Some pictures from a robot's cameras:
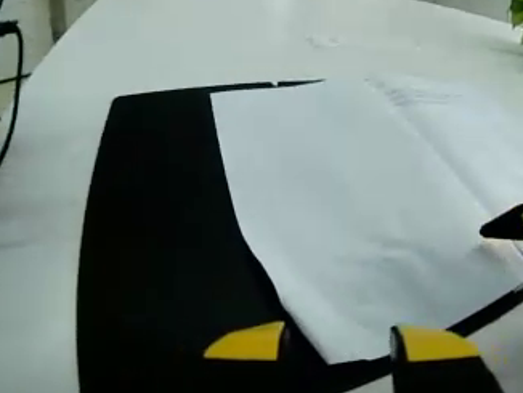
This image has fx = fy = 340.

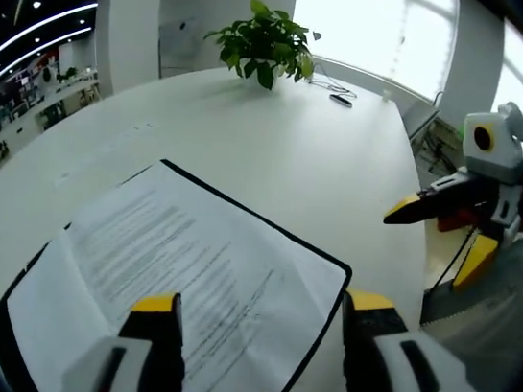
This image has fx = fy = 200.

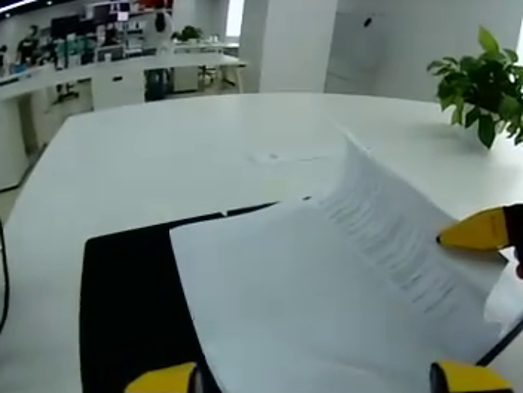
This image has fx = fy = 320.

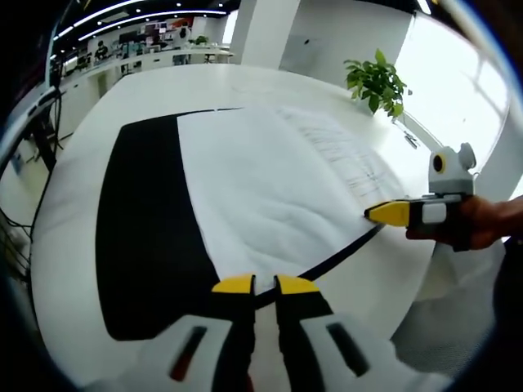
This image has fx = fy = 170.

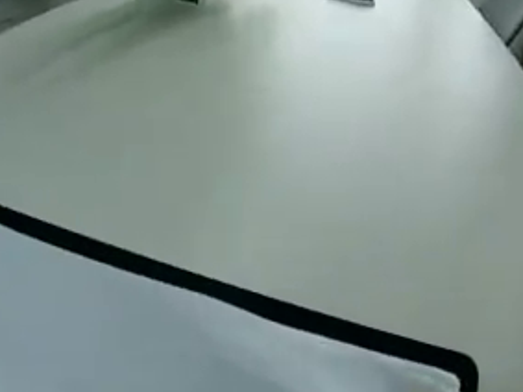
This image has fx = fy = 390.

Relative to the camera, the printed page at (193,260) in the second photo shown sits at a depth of 177 mm.
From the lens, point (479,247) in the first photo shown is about 201 mm away.
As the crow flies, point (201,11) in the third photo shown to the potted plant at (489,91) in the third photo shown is 7239 mm.
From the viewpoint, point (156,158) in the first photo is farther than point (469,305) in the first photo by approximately 99 mm.
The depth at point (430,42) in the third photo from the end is 2321 mm.
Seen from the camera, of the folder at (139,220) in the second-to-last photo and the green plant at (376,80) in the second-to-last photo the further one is the green plant.
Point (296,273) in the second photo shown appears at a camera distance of 173 mm.
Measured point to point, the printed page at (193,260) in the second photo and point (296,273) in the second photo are 97 mm apart.
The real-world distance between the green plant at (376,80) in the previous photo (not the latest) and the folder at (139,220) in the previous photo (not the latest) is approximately 1018 mm.
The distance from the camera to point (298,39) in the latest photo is 463 mm.
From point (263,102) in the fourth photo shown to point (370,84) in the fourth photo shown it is 671 mm.
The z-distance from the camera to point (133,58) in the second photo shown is 1712 mm.
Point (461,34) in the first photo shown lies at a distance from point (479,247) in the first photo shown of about 783 mm.
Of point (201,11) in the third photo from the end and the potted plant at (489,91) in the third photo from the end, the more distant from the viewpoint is point (201,11) in the third photo from the end.
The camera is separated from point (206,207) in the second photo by 230 mm.
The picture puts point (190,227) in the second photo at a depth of 206 mm.
